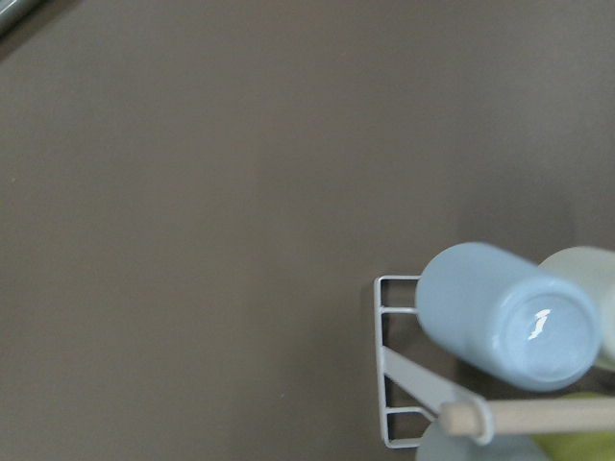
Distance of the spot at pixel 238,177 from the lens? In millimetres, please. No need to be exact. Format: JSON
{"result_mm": 365}
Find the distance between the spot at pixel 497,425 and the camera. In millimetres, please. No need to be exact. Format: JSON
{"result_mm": 184}
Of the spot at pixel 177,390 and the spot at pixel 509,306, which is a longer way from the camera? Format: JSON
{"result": "spot at pixel 177,390"}
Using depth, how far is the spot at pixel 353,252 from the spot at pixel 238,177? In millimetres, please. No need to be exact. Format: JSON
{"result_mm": 112}
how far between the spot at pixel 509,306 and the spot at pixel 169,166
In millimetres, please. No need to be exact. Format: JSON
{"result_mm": 271}
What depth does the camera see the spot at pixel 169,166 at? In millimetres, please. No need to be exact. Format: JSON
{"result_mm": 362}
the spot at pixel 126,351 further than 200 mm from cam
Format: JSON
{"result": true}
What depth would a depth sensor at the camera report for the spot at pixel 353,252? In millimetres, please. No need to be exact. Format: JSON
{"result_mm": 365}
